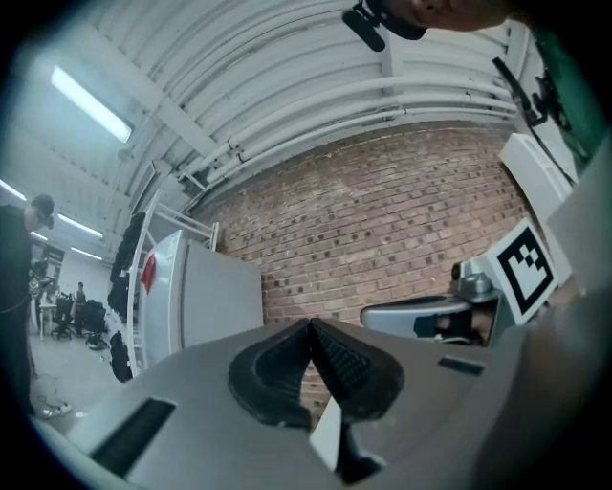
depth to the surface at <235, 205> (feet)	4.5
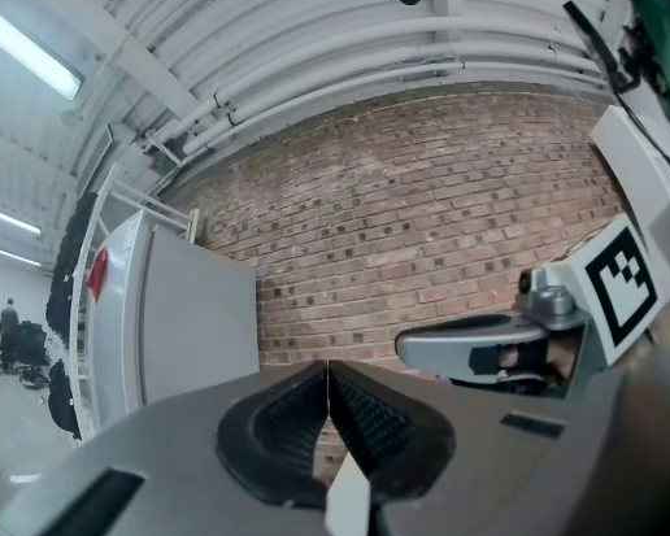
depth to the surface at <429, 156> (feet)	2.8
